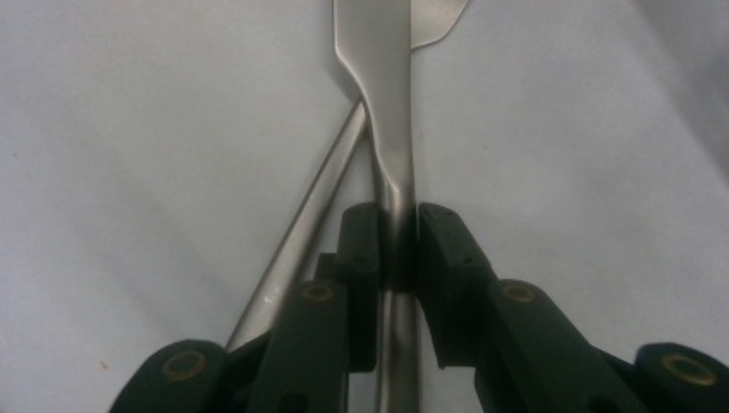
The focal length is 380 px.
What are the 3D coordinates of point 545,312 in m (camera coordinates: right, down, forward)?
(0.030, 0.017, 0.061)

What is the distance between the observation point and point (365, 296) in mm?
70

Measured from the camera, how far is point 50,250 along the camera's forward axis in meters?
0.11

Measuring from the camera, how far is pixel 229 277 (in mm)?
111

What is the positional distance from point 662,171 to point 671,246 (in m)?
0.02

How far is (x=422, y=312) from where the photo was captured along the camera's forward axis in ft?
0.30

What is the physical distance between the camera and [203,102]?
0.11 metres

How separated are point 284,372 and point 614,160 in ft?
0.35

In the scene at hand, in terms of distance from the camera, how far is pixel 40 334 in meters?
0.11

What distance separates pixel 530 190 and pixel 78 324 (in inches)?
5.57

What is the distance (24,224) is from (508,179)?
0.468 ft

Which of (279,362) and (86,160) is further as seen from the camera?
(86,160)

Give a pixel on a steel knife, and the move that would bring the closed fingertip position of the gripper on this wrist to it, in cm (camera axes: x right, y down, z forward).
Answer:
(384, 104), offset (-0.4, -3.1, -2.4)

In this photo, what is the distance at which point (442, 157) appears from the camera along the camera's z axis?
0.352ft

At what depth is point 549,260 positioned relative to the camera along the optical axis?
0.361ft

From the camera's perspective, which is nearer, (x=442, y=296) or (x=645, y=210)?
(x=442, y=296)

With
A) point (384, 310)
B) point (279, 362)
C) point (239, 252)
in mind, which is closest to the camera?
point (279, 362)

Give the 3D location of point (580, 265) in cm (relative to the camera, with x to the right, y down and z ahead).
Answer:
(6.4, 1.8, 11.0)
